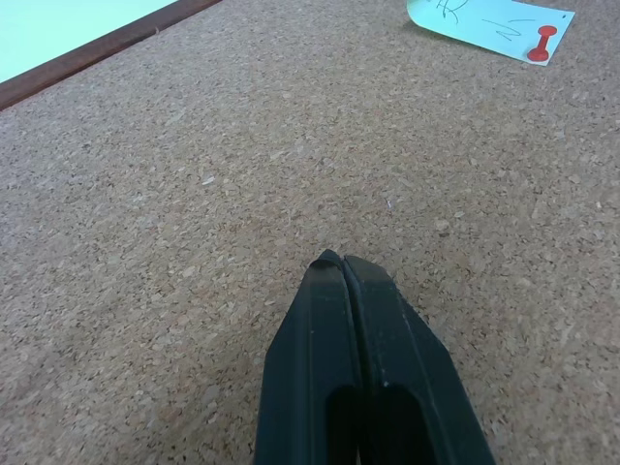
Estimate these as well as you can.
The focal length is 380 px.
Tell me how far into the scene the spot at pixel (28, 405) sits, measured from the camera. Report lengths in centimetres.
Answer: 9.2
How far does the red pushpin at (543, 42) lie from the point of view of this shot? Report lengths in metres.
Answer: 0.170
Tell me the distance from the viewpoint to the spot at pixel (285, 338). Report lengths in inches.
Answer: 2.9
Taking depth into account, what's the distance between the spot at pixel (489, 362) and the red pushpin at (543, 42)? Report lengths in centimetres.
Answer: 15.5
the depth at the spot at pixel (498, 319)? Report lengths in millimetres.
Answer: 97
